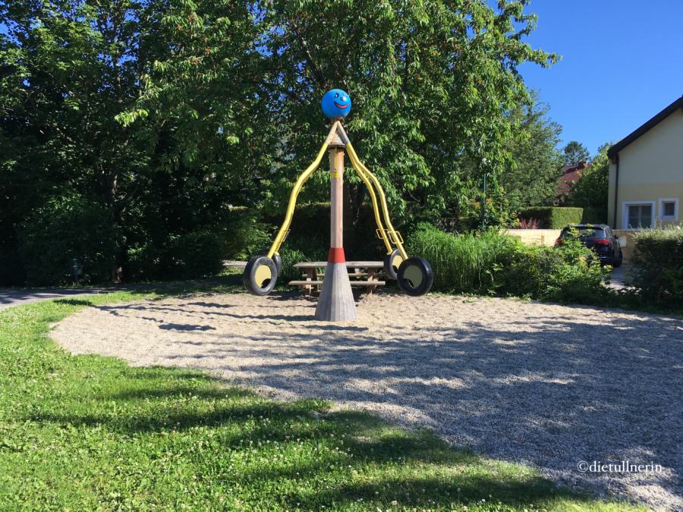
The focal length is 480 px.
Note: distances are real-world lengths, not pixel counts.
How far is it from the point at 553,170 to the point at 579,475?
96.9 ft

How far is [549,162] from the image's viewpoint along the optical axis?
28.9m

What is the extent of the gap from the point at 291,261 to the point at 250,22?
565cm

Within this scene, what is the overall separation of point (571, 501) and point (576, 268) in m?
7.98

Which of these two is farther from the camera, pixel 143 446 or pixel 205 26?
pixel 205 26

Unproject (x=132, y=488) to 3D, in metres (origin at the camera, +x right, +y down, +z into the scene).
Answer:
(-1.24, 1.38, 2.87)

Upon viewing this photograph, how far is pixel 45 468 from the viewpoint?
10.1 ft

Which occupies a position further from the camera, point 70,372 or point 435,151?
point 435,151

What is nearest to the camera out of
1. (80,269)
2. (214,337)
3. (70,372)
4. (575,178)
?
(70,372)

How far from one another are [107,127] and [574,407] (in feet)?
46.9

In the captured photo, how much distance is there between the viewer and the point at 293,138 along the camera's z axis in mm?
11242

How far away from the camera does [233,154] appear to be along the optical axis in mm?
11227

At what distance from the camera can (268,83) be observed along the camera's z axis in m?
11.3

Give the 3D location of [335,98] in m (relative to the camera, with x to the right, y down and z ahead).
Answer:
(-0.11, -2.58, 7.88)

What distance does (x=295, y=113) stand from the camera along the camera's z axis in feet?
33.6

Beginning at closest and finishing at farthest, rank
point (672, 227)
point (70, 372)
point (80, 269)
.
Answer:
point (70, 372) → point (672, 227) → point (80, 269)

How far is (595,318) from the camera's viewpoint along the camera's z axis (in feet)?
26.2

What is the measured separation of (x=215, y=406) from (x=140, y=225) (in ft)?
42.2

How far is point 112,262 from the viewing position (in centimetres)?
1409

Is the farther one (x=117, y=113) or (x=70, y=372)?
(x=117, y=113)

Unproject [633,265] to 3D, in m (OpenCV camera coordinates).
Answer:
(5.56, 0.17, 9.20)

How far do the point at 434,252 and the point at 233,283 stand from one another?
19.0 feet

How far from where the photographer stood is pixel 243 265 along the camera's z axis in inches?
774
